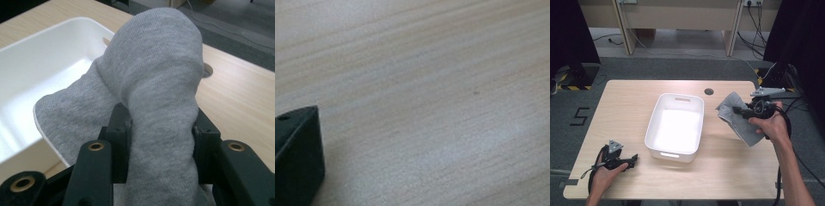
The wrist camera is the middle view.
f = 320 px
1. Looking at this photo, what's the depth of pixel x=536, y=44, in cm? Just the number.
12.5
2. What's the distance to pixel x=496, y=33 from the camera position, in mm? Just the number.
129
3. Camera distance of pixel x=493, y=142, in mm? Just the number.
106
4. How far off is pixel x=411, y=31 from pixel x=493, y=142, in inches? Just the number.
2.2
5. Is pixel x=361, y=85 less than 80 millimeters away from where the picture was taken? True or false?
False.
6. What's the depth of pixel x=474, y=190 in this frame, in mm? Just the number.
99
